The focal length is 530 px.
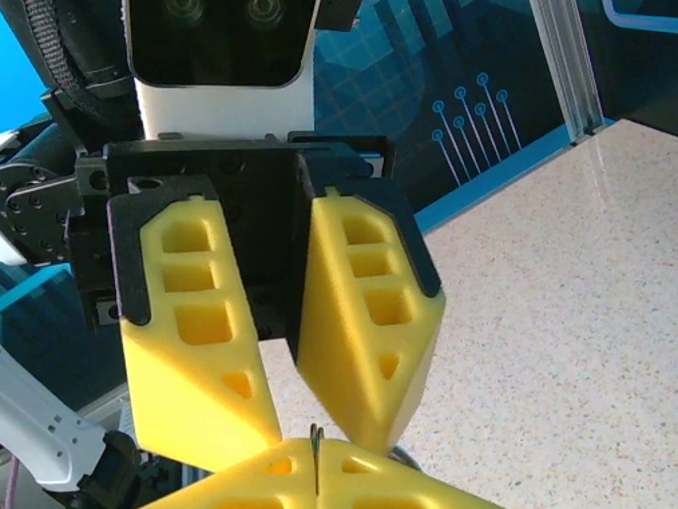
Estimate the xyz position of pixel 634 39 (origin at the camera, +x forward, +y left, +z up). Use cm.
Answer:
(66.2, -36.0, 26.2)

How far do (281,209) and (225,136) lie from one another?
0.028 metres

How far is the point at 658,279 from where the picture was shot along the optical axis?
0.535m

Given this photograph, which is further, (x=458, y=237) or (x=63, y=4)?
(x=458, y=237)

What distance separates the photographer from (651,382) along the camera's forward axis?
459mm

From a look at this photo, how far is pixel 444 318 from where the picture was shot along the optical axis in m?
0.633

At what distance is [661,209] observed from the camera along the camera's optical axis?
0.603m

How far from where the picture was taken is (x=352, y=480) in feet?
0.241

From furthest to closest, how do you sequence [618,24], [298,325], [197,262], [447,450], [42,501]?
1. [42,501]
2. [618,24]
3. [447,450]
4. [298,325]
5. [197,262]

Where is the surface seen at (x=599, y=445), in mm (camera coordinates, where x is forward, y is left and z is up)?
(438, -216, -159)

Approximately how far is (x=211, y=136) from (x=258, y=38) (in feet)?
0.123

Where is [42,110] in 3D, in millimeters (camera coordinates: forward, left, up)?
(651, 379, 185)

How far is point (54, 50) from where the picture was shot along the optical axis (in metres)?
0.187

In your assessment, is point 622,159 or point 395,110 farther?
point 395,110

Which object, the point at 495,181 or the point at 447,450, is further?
the point at 495,181

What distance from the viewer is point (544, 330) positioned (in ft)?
1.812

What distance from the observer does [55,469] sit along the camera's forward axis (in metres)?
0.469

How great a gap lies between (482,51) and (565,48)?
11.7 cm

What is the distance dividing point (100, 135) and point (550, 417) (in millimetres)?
437

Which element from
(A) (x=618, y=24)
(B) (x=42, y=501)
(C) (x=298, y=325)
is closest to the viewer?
(C) (x=298, y=325)

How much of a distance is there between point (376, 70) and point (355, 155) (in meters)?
0.627

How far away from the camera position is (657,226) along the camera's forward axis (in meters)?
0.588

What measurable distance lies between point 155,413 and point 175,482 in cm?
55.1
